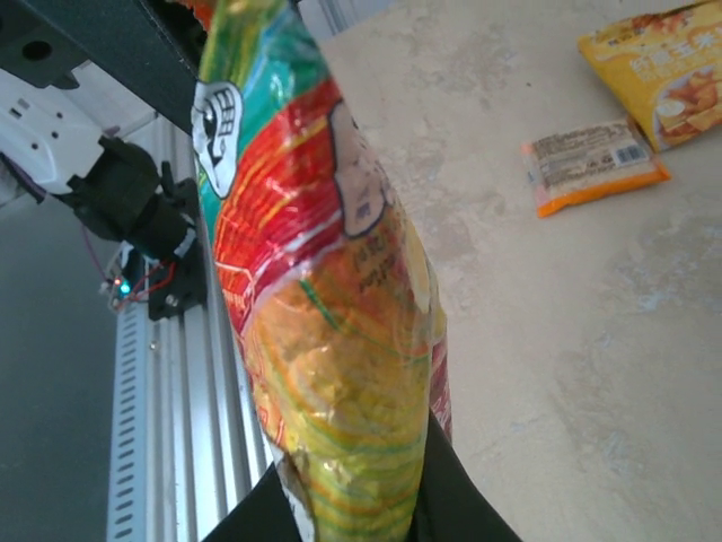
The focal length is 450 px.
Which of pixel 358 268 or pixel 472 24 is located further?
pixel 472 24

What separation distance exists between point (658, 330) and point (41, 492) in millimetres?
563

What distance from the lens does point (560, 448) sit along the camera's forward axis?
29.4 centimetres

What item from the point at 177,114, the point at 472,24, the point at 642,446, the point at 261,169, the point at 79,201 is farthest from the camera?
the point at 472,24

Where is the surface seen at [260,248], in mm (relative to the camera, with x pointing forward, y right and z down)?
(63, -14, -3)

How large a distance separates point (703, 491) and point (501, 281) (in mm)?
182

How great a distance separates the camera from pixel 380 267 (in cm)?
6.5

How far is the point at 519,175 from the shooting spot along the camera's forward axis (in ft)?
1.350

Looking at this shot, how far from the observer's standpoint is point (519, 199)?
0.399 metres

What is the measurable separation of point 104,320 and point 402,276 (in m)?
0.553

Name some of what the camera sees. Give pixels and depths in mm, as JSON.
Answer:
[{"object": "yellow packet", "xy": [666, 68], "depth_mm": 388}, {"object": "small orange bar", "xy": [591, 164], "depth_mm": 374}]

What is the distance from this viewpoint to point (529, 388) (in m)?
0.319

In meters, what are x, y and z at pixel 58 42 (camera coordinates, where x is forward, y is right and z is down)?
(0.115, -0.078, -0.059)

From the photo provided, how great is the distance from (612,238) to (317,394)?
1.177ft

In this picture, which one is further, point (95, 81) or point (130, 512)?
point (95, 81)

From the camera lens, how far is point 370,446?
0.205ft

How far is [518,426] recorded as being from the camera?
0.310 metres

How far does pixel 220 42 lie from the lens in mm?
60
